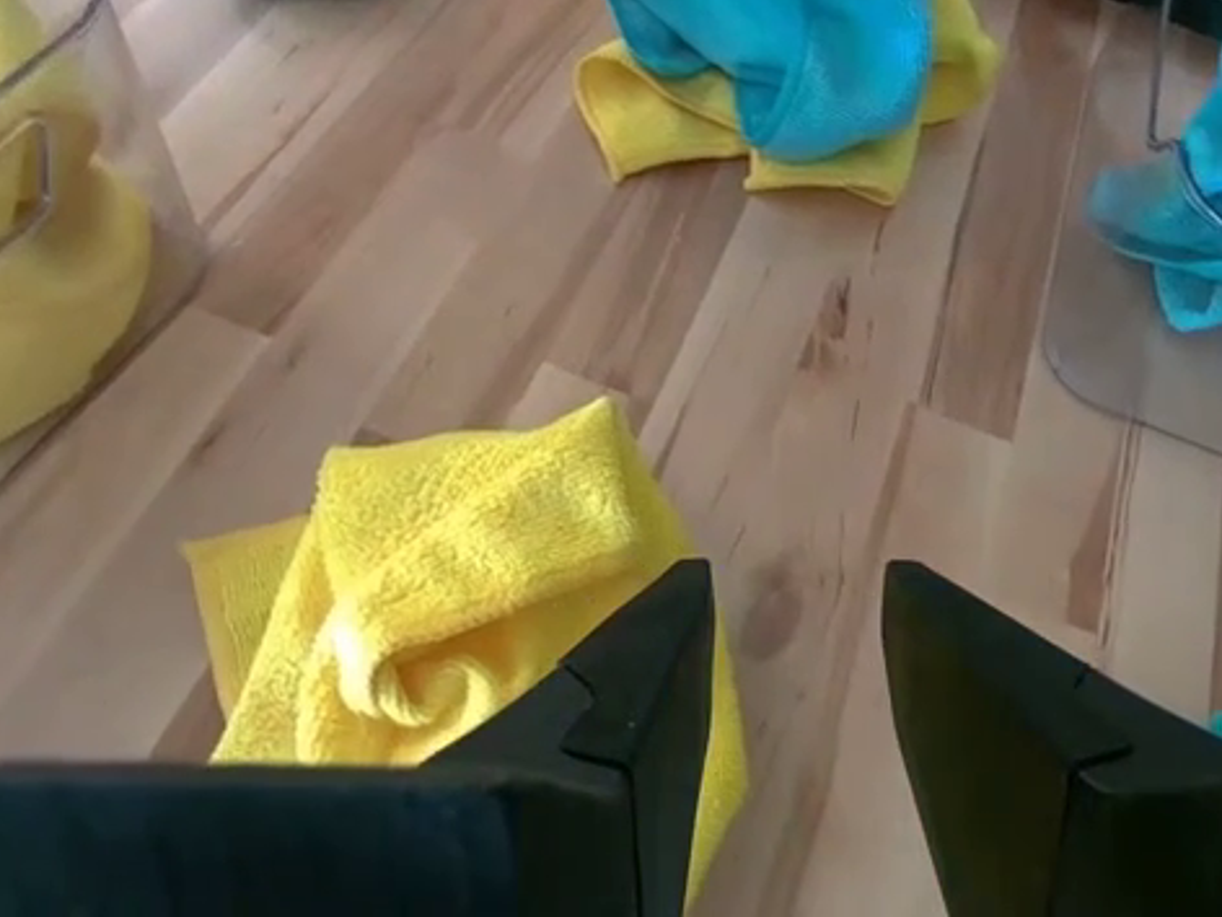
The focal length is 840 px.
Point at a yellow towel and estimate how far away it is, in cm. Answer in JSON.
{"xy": [394, 607], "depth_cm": 20.6}
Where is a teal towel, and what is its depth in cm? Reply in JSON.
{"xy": [819, 47], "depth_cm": 32.5}
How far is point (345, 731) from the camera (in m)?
0.199
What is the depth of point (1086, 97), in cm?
42.6
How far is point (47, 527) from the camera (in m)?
0.253
